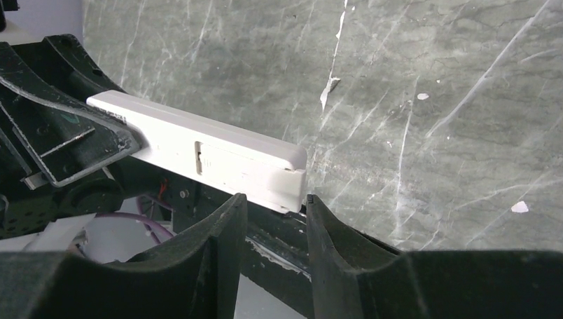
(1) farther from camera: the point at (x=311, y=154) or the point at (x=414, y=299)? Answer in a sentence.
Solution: Seen from the camera, of the point at (x=311, y=154) and the point at (x=414, y=299) the further one is the point at (x=311, y=154).
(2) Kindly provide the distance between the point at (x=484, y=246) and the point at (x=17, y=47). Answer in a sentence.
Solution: A straight line from the point at (x=484, y=246) to the point at (x=17, y=47) would be 37.4 cm long.
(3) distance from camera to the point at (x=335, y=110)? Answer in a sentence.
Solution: The depth of the point at (x=335, y=110) is 28.6 cm.
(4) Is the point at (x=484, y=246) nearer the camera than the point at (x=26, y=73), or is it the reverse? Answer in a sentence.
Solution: Between the point at (x=484, y=246) and the point at (x=26, y=73), the one closer to the camera is the point at (x=26, y=73).
